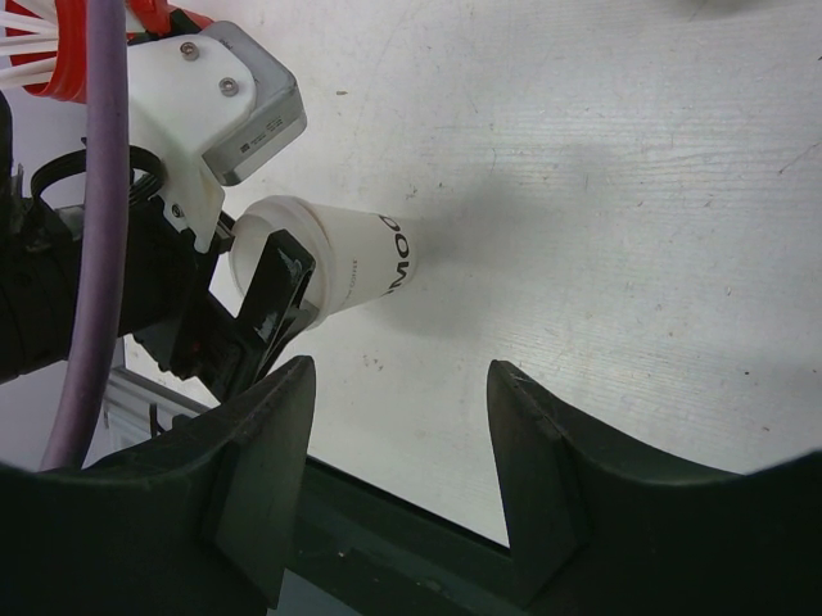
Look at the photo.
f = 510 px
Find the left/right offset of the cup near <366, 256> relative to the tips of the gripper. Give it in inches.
Left by 1.0 inches.
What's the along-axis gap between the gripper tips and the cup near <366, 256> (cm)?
16.6 centimeters.
